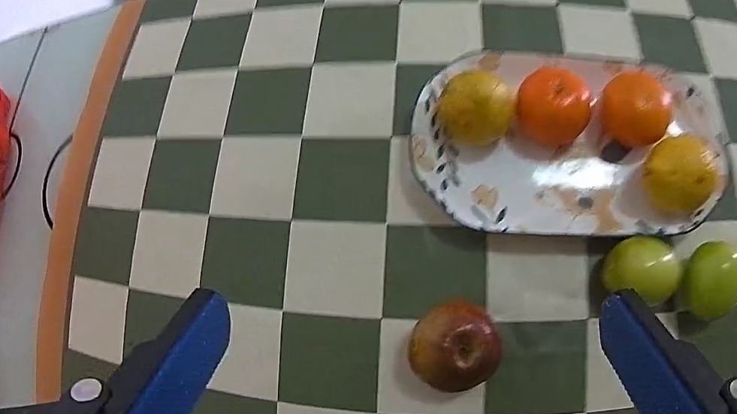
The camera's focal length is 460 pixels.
quick one: in the image, would the green fruit @ (644, 264) go down or up to get to the red apple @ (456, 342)? -> Down
I'm trying to figure out the layout here. Is the green fruit @ (644, 264) on the left or the right of the red apple in the photo? -> Right
How far should the small lemon @ (477, 104) move left/right, up/down and forward/back, in the camera's frame, to reach where the illustrated oval plate @ (511, 185) is? -> 3.1 centimetres right; 6.1 centimetres down; 2.6 centimetres forward
Is the width of the small lemon over 7.5 centimetres? -> No
